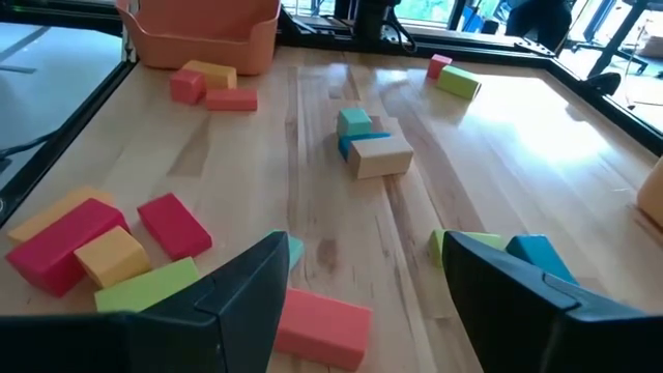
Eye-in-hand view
Prompt: If you're looking at the red block at (42, 258) in the image and want to look at the tan block at (380, 155) next, which way do you shift your gaze, right or left?
Response: right

Prompt: Imagine looking back at the camera from the far side of the scene. Would the red block at (42, 258) be on your right or left compared to the tan block at (380, 155)?
Response: right

Prompt: Starting a slow downward pan at the top of the picture, which would a viewer see before the other: the teal block at (353, 124) or the red block at (42, 258)?
Response: the teal block

Prompt: If a gradient fades the image to black at its bottom edge, which of the red block at (42, 258) or the teal block at (353, 124) would be dimmed more?
Response: the red block

Prompt: Suppose a laser rangefinder on the camera measures both. Which reflection returns sooner, the red block at (42, 258) or the tan block at (380, 155)?
Response: the red block

